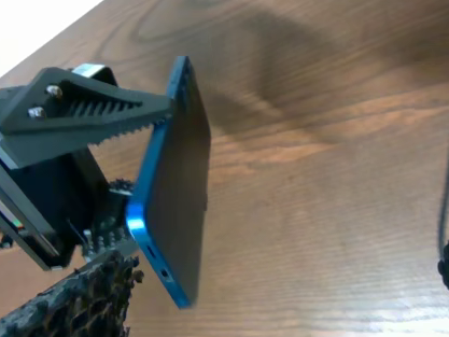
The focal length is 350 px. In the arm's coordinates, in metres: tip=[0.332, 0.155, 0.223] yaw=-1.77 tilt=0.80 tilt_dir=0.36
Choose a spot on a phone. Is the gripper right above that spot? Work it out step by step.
Phone: at (167, 201)
Where the gripper would land: (407, 242)
Gap right in the image ≈ -0.079 m
Gap up in the image ≈ 0.023 m
Image right, in the arm's axes = (cos(yaw), sin(yaw)) = (cos(-1.77), sin(-1.77)) = (-0.198, -0.980)
Image up, in the arm's axes = (-sin(yaw), cos(yaw)) = (0.980, -0.198)
Move = gap right × image right + gap up × image up = -0.079 × (-0.198, -0.980) + 0.023 × (0.980, -0.198) = (0.038, 0.073) m
New position = tip + move = (0.332, 0.155) + (0.038, 0.073) = (0.370, 0.228) m
Distance to move = √(0.038² + 0.073²) = 0.082 m
Lined up (within 0.02 m)? 0.082 ≥ 0.02, so no
